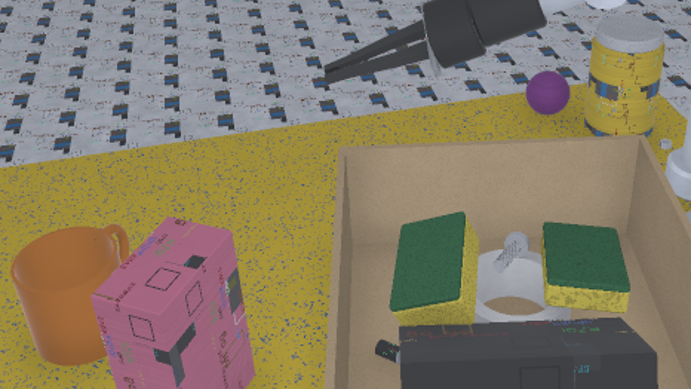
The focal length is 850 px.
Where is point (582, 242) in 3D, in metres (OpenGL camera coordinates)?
(0.211, -0.043, -0.756)

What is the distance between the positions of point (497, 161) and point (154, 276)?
0.36 metres

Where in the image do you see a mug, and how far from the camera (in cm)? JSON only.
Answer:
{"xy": [67, 309], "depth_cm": 75.2}

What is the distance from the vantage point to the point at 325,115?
8.893 feet

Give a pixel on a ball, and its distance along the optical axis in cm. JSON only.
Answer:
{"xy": [547, 92], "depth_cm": 104.9}

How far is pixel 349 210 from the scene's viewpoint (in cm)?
86.0

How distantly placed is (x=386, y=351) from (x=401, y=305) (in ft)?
0.21

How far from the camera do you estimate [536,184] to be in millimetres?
847

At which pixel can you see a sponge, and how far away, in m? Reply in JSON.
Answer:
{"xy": [436, 272], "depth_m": 0.716}

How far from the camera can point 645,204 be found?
804 mm

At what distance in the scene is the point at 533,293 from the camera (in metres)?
0.80

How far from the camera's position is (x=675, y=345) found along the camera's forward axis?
0.74m

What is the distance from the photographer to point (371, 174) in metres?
0.84

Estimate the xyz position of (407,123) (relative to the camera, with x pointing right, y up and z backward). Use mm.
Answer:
(79, 91, -1090)

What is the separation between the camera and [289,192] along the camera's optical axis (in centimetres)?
98.4
